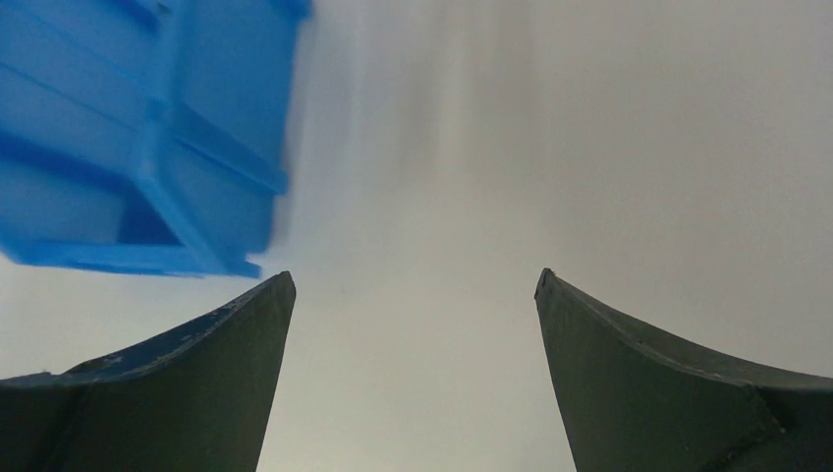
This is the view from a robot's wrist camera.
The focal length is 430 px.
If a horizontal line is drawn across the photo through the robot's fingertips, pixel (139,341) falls below it.
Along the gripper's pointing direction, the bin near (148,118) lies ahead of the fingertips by 78 mm.
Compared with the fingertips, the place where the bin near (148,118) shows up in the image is higher.
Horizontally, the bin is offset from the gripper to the left.
